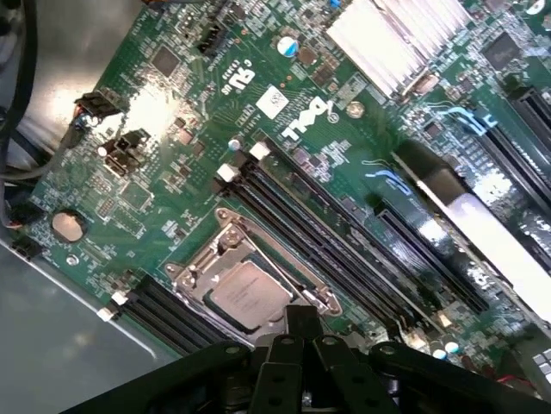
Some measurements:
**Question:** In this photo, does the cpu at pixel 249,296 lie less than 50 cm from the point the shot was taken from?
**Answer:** yes

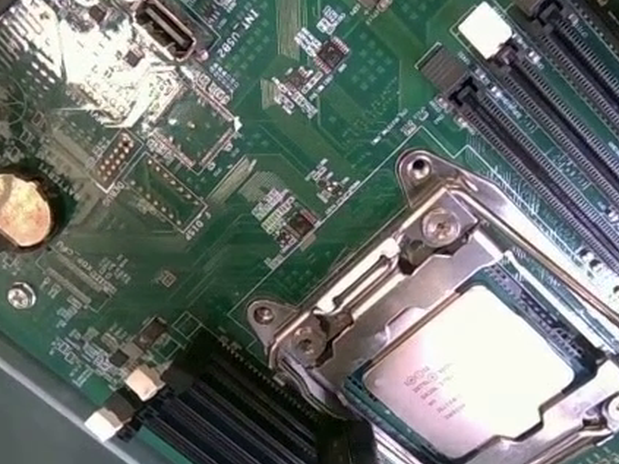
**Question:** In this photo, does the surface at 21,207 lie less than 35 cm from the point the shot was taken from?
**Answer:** yes

